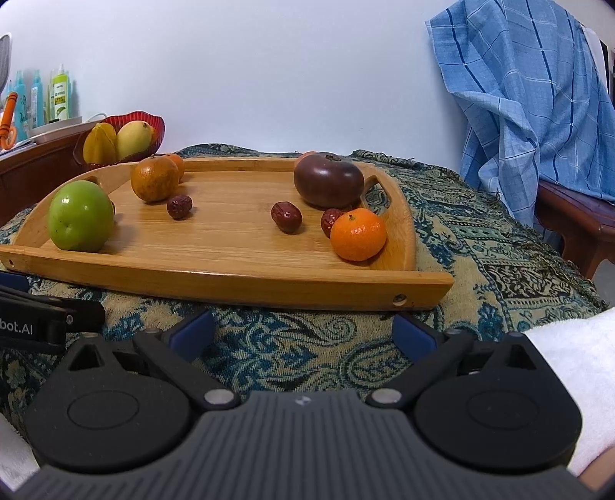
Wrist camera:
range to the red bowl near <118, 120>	54.4 cm
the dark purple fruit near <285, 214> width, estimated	2.0 cm
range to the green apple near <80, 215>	15.2 cm
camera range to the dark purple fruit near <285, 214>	21.2 cm
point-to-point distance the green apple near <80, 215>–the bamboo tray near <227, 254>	11.3 cm
